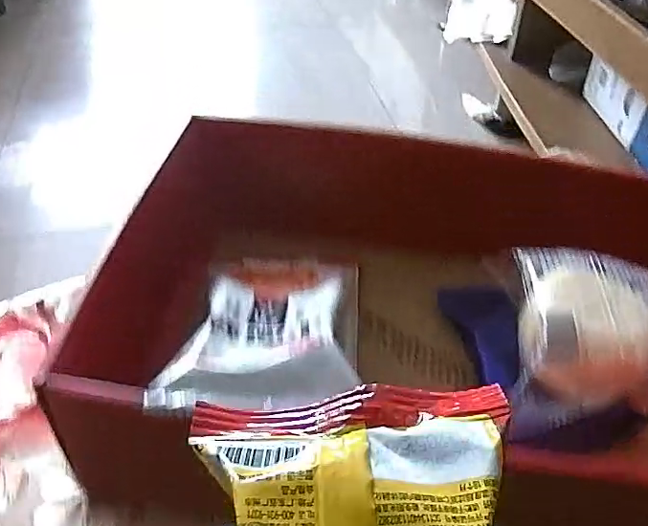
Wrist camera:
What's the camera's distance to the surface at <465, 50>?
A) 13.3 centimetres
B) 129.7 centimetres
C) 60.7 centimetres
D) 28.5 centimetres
B
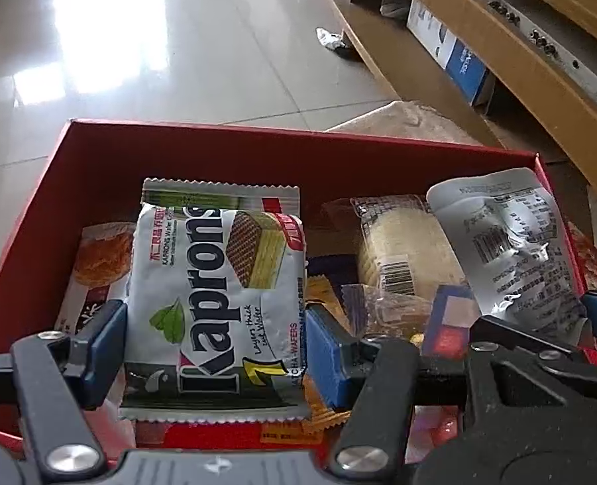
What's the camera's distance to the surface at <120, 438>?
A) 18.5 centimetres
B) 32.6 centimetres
A
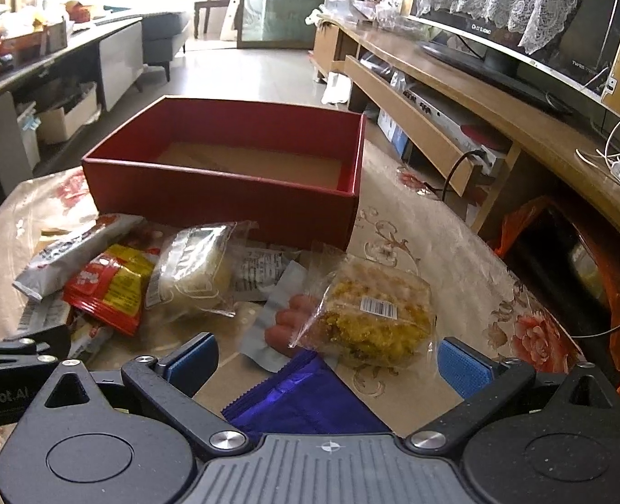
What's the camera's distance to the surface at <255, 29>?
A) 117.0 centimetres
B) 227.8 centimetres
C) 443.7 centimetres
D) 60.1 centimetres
B
